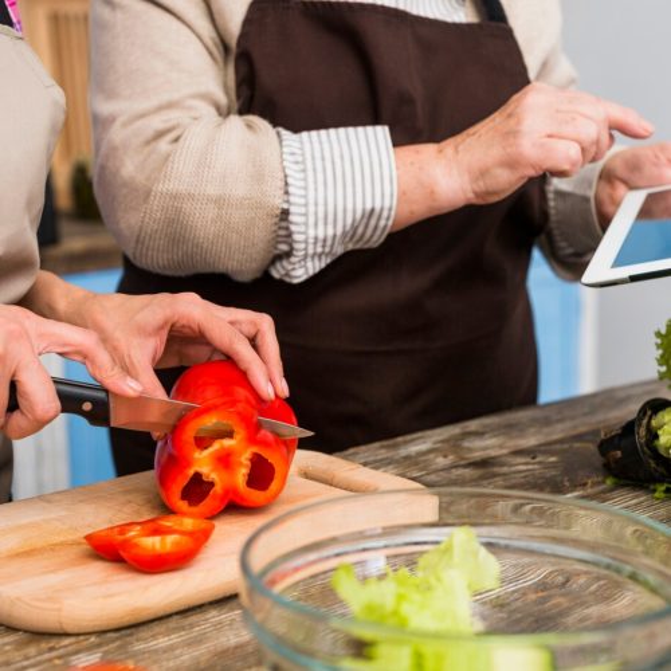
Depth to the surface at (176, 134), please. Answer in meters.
1.37 metres
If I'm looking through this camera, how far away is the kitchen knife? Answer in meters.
1.18 metres
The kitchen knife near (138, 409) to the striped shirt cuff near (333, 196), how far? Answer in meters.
0.27 metres
